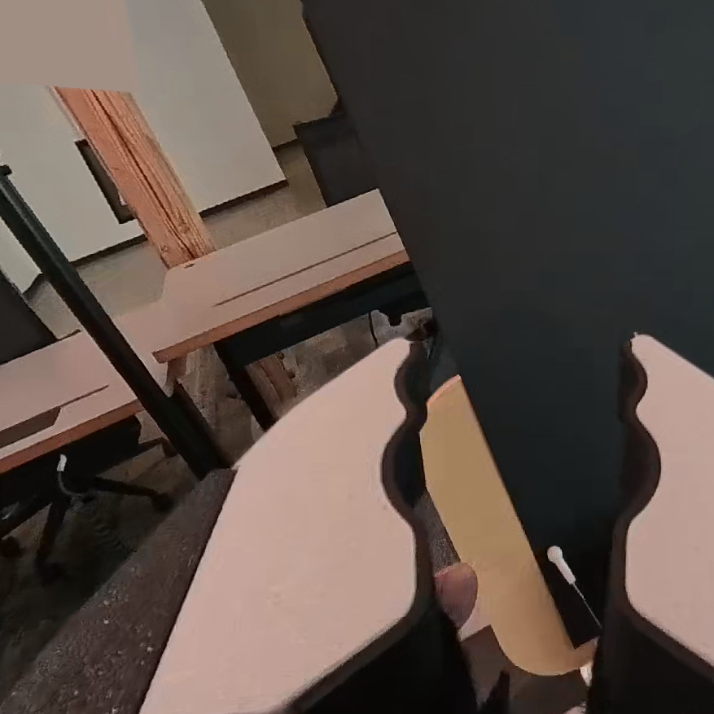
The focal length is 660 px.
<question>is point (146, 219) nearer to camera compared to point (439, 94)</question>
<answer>no</answer>
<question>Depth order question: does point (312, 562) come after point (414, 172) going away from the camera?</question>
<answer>no</answer>
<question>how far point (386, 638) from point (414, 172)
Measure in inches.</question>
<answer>13.5 inches</answer>
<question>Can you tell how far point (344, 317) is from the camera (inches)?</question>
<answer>70.9 inches</answer>
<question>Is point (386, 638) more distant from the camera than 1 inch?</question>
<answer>yes</answer>
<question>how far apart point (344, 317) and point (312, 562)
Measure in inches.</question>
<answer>67.9 inches</answer>
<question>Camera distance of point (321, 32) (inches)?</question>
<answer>14.8 inches</answer>
